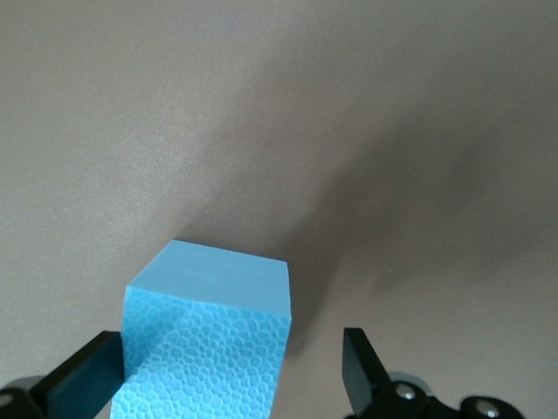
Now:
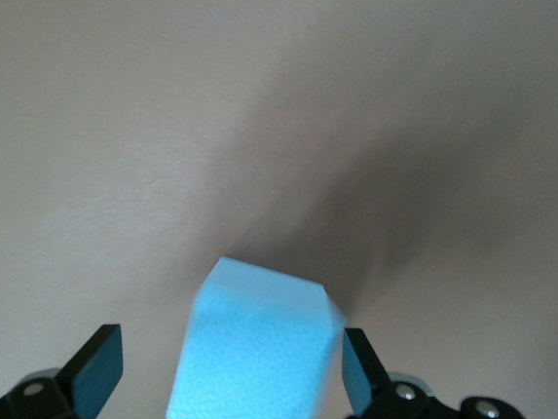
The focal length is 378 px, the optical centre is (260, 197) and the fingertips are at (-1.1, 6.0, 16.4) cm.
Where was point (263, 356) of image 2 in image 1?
[212, 348]
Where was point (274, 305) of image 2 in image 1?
[222, 288]
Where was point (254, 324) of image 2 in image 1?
[198, 312]
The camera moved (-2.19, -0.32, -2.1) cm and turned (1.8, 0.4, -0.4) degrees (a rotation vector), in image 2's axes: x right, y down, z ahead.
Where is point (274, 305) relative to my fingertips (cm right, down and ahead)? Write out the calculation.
Same point in image 1: (222, 288)
Lens distortion: small
With the camera's turn undone = (222, 288) rotated by (-1.8, -0.4, 0.4) degrees = (218, 300)
Disparity in x = 218 − 274 = -56 px
Pixels from centre = 218 − 260 = -42 px
Depth = (focal length × move right − pixels from centre × move ahead) ÷ disparity = (378 × (-2.19) − (-42) × (-2.1)) ÷ (-56) = (-827.82 − 88.2) ÷ (-56) = -916.02 ÷ (-56) = 16.4 cm
Right of the camera = (x − centre x) × depth ÷ focal length = (274 − 260) × 16.4 ÷ 378 = 0.6 cm
Down from the camera = (y − centre y) × depth ÷ focal length = (305 − 197) × 16.4 ÷ 378 = 4.7 cm
From the fingertips = (right, down, depth) − fingertips = (0.6, 4.7, 16.4) − (-1.1, 6.0, 16.4) = (1.7, -1.3, 0.0) cm
Between the fingers? maybe
